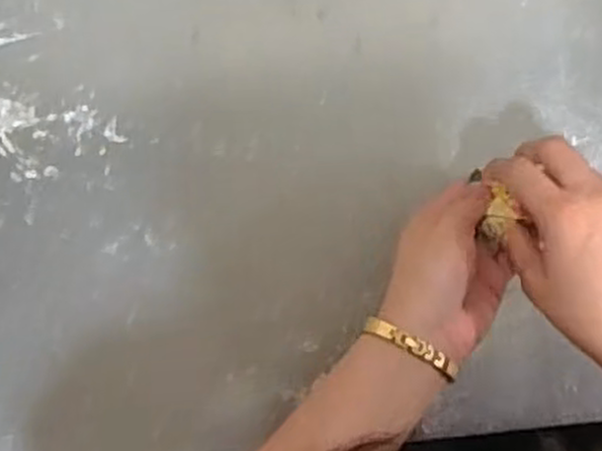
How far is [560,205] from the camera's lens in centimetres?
37.8

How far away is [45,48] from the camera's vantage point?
1.759 ft

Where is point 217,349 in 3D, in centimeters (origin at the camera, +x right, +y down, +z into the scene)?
(-5.2, 7.9, 52.3)

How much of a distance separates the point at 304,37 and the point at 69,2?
0.164m

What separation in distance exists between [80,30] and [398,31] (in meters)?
0.217

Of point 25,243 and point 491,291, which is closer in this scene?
point 491,291

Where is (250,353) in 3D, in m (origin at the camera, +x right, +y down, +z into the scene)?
(-0.031, 0.081, 0.522)

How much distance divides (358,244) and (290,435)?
15.6cm

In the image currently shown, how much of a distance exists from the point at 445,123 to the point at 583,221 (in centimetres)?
15.7

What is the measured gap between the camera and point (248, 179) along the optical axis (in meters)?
0.520

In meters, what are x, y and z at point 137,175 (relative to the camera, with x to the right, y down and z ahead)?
(-0.107, -0.035, 0.527)

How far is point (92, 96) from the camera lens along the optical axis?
532 mm

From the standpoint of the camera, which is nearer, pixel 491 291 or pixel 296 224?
pixel 491 291

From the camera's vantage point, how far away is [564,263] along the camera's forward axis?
37.9 centimetres

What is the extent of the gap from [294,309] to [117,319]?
0.378 feet

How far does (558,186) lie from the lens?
39.5 cm

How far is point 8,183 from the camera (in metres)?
0.535

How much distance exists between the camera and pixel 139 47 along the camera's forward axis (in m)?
0.523

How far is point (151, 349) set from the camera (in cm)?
52.5

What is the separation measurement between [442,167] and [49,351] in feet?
0.930
